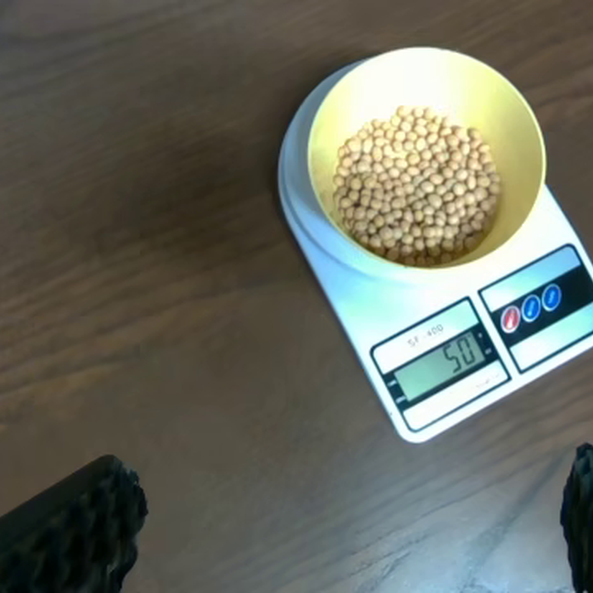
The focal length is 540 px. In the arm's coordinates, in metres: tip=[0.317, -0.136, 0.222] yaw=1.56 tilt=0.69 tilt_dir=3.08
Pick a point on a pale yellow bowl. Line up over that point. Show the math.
Pale yellow bowl: at (419, 76)
Spot straight below the gripper: (336, 442)
Gap right in the image ≈ 0.041 m
Gap up in the image ≈ 0.194 m
Image right, in the arm's axes = (cos(yaw), sin(yaw)) = (cos(1.56), sin(1.56)) = (0.011, 1.000)
Image up, in the arm's axes = (-sin(yaw), cos(yaw)) = (-1.000, 0.011)
Move = gap right × image right + gap up × image up = 0.041 × (0.011, 1.000) + 0.194 × (-1.000, 0.011) = (-0.194, 0.043) m
Target = tip + move = (0.317, -0.136) + (-0.194, 0.043) = (0.123, -0.093) m
Distance to move = √((-0.194)² + 0.043²) = 0.199 m
Lined up already (within 0.02 m)? 0.199 ≥ 0.02, so no
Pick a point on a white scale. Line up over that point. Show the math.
White scale: at (455, 340)
Spot straight below the gripper: (336, 442)
Gap right in the image ≈ 0.068 m
Gap up in the image ≈ 0.060 m
Image right, in the arm's axes = (cos(yaw), sin(yaw)) = (cos(1.56), sin(1.56)) = (0.011, 1.000)
Image up, in the arm's axes = (-sin(yaw), cos(yaw)) = (-1.000, 0.011)
Move = gap right × image right + gap up × image up = 0.068 × (0.011, 1.000) + 0.060 × (-1.000, 0.011) = (-0.059, 0.069) m
Target = tip + move = (0.317, -0.136) + (-0.059, 0.069) = (0.258, -0.067) m
Distance to move = √((-0.059)² + 0.069²) = 0.091 m
Lined up already (within 0.02 m)? 0.091 ≥ 0.02, so no
